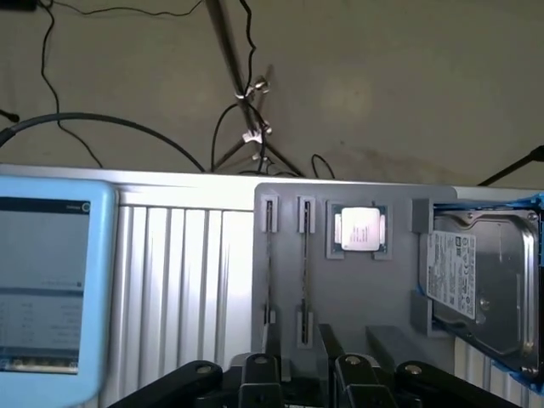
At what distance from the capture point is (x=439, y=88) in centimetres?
120.3

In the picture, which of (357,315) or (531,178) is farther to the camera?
(531,178)

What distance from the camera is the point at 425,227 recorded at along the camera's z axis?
30.8cm

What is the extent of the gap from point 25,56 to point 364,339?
58.68 inches

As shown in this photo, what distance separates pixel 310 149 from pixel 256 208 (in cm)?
89.1

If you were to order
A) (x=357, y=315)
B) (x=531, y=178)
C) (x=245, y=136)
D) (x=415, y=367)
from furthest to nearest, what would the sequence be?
(x=531, y=178) → (x=245, y=136) → (x=357, y=315) → (x=415, y=367)

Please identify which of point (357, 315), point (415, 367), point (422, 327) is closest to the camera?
point (415, 367)

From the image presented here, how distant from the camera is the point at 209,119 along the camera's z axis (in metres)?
1.199

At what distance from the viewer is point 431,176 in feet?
3.901

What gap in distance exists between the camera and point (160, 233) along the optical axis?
0.351 meters

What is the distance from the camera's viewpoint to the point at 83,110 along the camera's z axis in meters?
1.203

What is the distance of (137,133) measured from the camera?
119.9 cm

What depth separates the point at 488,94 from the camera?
1.200 metres

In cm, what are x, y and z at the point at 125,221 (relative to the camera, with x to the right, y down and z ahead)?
(-15.3, 1.4, 35.0)

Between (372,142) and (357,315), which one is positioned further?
(372,142)

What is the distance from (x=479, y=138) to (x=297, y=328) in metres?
1.184

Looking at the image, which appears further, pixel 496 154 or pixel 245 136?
pixel 496 154

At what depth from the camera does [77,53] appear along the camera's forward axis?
1209 mm

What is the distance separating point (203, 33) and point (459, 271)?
1235 mm

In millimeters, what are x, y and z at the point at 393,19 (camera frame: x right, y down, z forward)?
(447, -693, 1215)

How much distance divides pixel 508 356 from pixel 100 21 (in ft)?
4.880

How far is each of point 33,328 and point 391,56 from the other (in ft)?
4.255

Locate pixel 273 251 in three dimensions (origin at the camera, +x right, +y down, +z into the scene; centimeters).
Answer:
(0.2, 4.4, 34.0)
